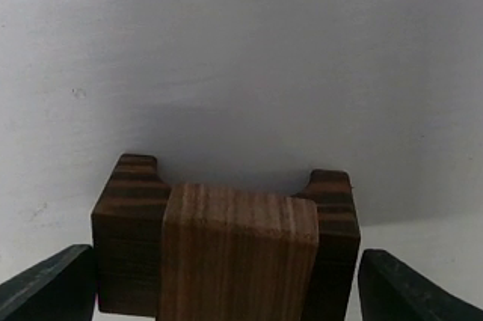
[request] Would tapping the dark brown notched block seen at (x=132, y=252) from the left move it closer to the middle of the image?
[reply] Yes
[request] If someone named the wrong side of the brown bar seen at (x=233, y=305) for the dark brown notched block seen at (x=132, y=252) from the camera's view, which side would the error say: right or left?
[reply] Right
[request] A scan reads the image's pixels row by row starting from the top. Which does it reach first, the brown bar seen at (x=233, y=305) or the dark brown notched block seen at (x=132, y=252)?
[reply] The dark brown notched block
